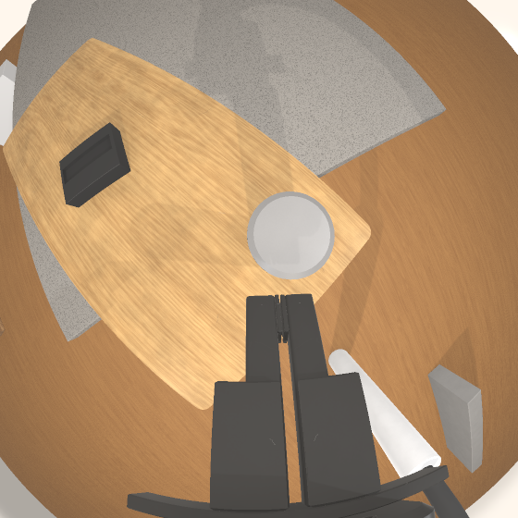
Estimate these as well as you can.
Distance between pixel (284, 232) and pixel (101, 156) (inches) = 10.6 inches
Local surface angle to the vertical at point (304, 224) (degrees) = 90 degrees
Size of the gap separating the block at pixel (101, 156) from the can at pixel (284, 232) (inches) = 7.4 inches
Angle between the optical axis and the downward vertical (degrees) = 1 degree
